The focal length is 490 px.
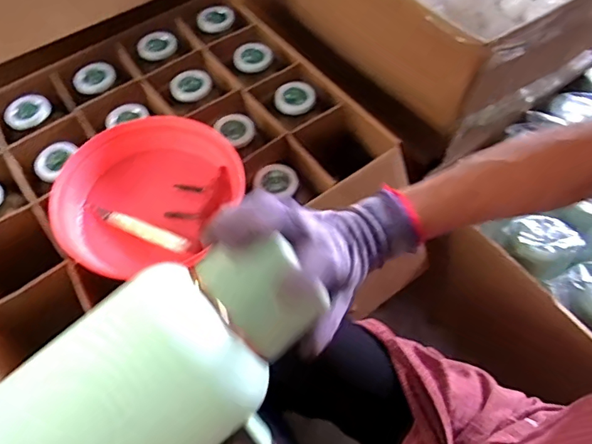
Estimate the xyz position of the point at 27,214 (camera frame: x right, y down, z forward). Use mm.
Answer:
(-347, -10, 628)

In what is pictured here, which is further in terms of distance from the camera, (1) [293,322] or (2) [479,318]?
(2) [479,318]

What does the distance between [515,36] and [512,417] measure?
0.50 m

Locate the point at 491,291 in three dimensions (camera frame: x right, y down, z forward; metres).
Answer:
(0.304, 0.109, 0.756)

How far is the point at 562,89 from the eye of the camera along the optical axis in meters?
0.93

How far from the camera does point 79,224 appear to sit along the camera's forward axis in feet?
1.98

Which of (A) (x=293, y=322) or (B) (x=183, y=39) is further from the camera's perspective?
(B) (x=183, y=39)

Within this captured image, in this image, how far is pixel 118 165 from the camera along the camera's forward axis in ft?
2.11

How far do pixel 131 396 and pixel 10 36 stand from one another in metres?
0.68

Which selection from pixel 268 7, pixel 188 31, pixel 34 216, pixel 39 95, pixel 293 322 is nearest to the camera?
pixel 293 322

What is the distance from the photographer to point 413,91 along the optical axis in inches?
29.63

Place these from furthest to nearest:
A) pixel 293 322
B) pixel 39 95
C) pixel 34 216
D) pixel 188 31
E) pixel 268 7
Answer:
pixel 268 7
pixel 188 31
pixel 39 95
pixel 34 216
pixel 293 322

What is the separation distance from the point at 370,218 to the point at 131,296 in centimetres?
19.4

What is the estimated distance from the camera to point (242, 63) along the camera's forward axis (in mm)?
780

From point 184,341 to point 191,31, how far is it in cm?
66.6

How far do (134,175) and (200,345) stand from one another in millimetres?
411

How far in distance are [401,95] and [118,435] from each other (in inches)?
26.09

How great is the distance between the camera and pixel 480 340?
773 mm

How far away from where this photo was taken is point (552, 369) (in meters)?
0.72

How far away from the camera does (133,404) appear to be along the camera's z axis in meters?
0.28

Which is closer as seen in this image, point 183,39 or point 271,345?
point 271,345

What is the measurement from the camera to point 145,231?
1.948 feet

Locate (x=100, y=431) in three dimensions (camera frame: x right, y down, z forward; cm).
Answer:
(-11.1, 11.9, 27.6)
